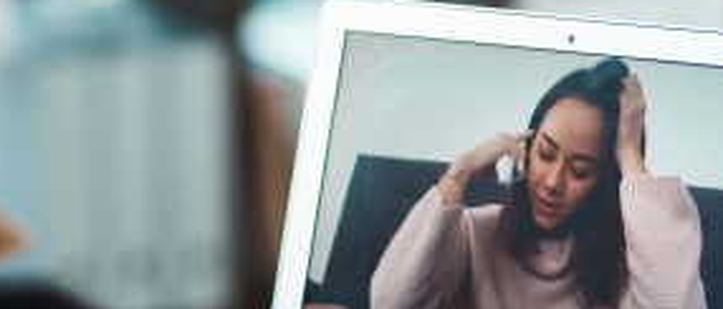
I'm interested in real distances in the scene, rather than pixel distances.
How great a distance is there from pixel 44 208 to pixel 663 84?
192 centimetres

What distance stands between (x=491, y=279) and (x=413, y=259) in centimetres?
6

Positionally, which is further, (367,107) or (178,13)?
(178,13)

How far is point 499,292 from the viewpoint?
146 cm

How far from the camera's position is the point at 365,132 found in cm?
151

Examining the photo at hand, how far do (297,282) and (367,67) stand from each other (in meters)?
0.15

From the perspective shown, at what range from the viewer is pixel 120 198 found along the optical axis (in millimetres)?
3307

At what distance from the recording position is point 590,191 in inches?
56.9

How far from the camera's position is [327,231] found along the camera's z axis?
1512mm

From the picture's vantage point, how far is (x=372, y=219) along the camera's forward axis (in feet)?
4.93

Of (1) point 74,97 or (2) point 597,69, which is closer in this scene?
(2) point 597,69

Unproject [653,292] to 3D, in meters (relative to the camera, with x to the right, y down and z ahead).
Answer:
(0.18, 0.09, 1.44)

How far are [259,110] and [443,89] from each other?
1.84 meters

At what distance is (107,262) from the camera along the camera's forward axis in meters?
3.33

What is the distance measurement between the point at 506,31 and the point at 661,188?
15cm

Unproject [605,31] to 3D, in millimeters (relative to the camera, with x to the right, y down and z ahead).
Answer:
(155, -78, 1468)

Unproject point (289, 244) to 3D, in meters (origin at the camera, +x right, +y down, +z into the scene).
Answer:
(-0.05, 0.06, 1.52)

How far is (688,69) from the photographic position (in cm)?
146

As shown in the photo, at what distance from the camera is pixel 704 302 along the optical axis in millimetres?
1433

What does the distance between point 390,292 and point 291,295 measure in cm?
7

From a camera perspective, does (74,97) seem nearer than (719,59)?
No
